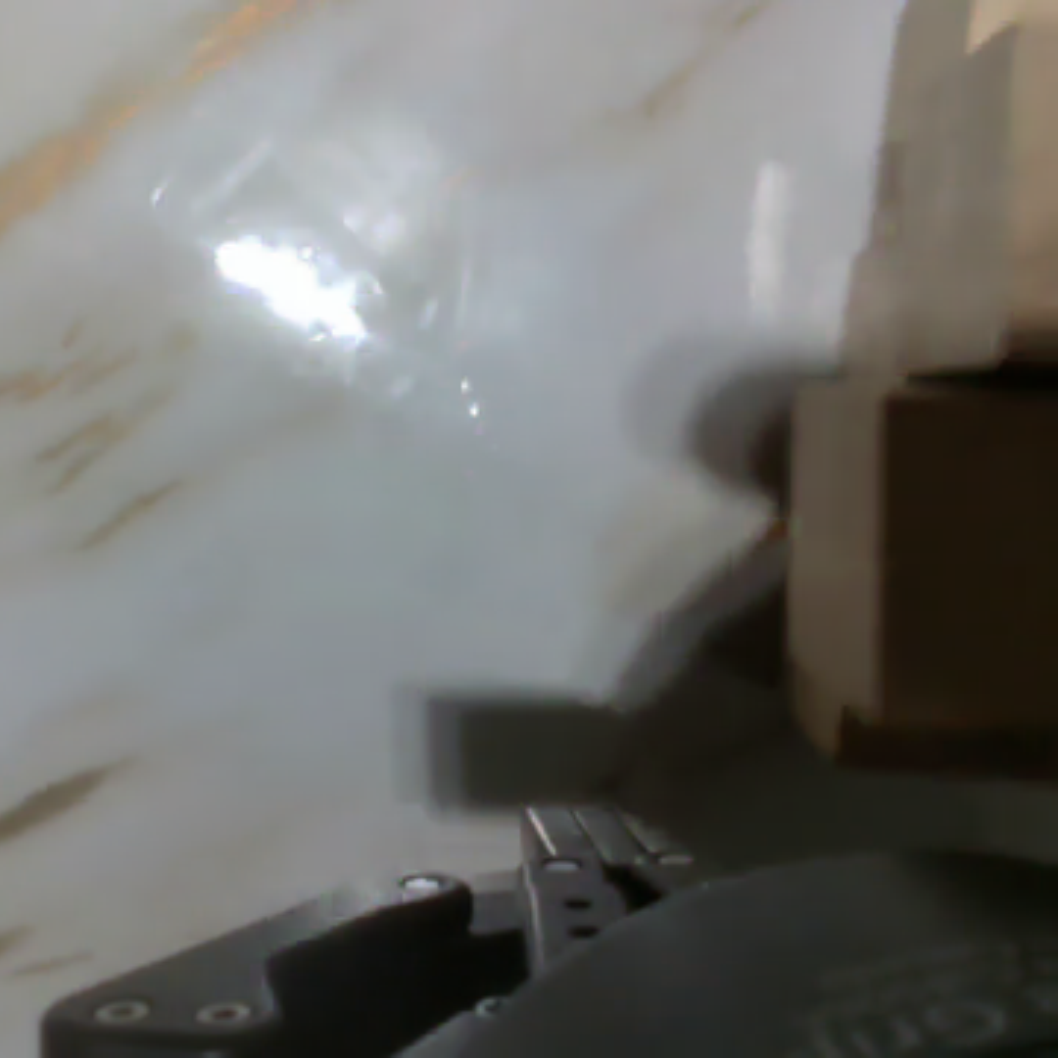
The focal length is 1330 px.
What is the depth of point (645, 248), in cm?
28.4
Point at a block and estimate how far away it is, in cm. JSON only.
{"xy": [1015, 515], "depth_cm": 18.9}
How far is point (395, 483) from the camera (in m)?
0.298
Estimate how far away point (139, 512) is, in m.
0.305
